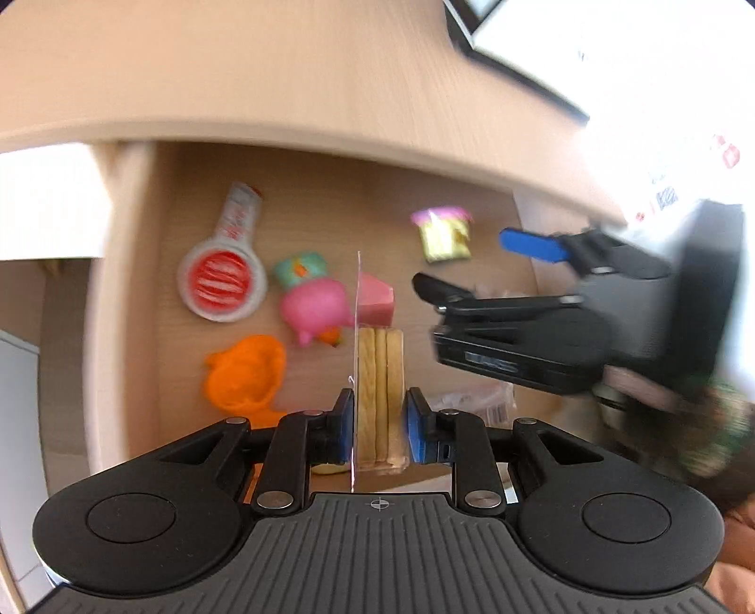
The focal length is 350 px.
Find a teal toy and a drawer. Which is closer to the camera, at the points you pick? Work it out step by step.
Teal toy: pixel (301, 266), depth ≈ 25.4 cm
Drawer: pixel (331, 198), depth ≈ 30.4 cm
Depths: 25.4 < 30.4
Answer: teal toy
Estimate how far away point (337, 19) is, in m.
0.203
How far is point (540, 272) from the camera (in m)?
0.380
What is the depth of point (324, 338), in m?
0.254
